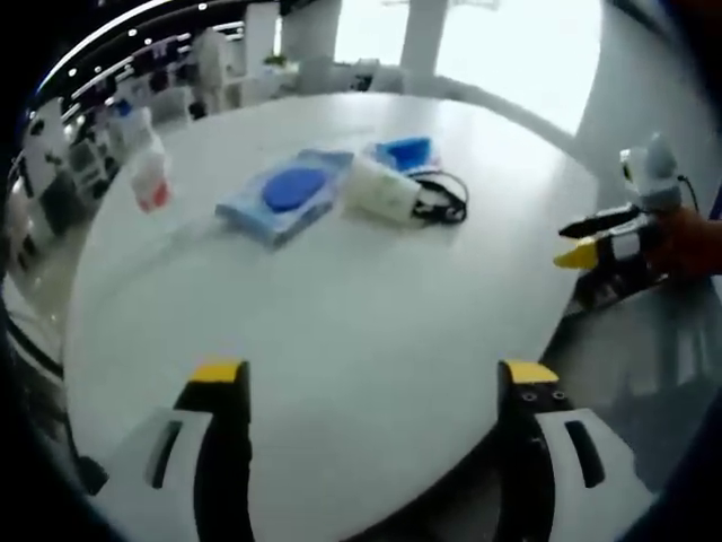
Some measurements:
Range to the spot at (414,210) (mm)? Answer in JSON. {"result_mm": 296}
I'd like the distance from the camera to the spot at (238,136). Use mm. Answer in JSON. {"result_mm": 475}
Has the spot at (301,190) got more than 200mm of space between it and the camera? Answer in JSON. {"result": true}
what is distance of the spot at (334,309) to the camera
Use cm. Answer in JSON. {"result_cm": 20.6}
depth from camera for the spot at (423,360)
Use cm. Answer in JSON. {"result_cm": 18.3}
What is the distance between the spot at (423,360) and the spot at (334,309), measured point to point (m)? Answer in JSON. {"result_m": 0.088}
